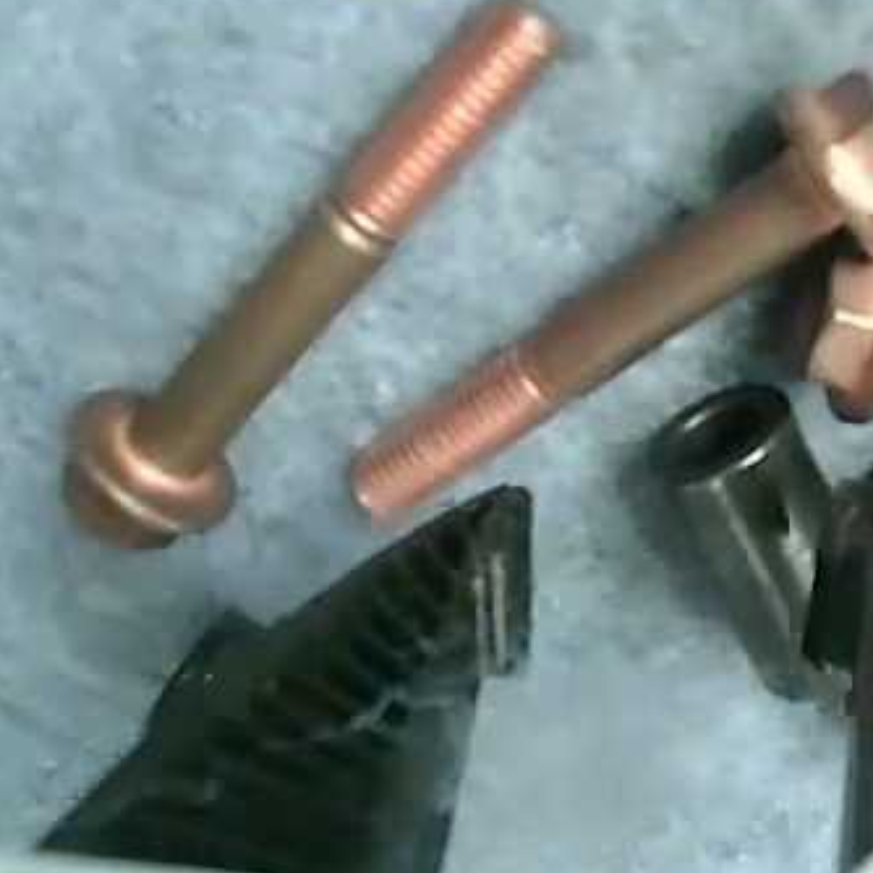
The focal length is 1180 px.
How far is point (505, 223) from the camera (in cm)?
13.2
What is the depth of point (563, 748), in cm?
16.2
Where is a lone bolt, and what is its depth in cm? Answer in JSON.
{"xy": [307, 275], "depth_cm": 12.5}
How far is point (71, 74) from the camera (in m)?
0.124
